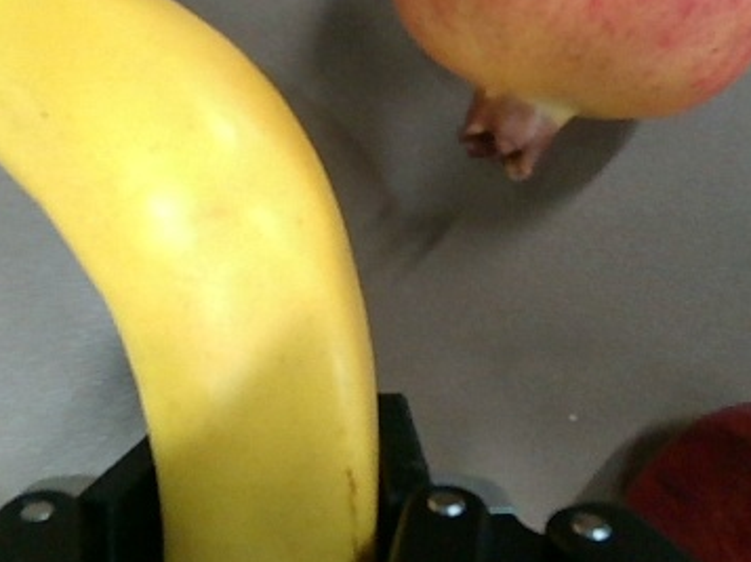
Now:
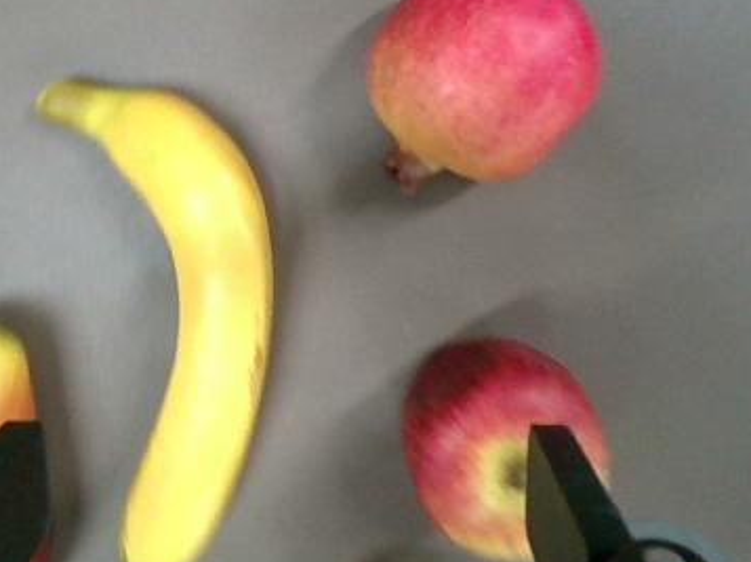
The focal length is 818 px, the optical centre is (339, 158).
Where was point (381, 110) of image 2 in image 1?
[432, 27]
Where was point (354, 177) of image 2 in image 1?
[415, 183]
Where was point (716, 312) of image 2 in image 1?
out of view
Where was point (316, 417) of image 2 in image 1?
out of view
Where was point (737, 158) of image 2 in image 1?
out of view
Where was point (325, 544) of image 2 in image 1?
out of view
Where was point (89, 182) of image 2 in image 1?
out of view
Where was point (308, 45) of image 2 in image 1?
out of view
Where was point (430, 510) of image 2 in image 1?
out of view
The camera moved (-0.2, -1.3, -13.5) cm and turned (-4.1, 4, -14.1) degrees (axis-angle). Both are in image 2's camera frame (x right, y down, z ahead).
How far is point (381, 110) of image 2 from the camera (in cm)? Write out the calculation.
In image 1: (432, 27)
Lens distortion: small
With the camera's turn undone = (432, 27) rotated by (4.1, -4, 14.1) degrees = (412, -12)
Disparity in y = -12 - 110 = -122 px
Pixels from centre = -12 - 158 = -170 px
Depth = (focal length * move down - pixels from centre * move ahead) / disparity = (818 * (-1.3) - (-170) * (-13.5)) / (-122) = (-1063.4 - 2295) / (-122) = -3358.4 / (-122) = 27.5 cm
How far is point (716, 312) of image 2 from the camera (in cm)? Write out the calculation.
In image 1: out of view, so can't triangulate
Estimated depth: about 32.8 cm
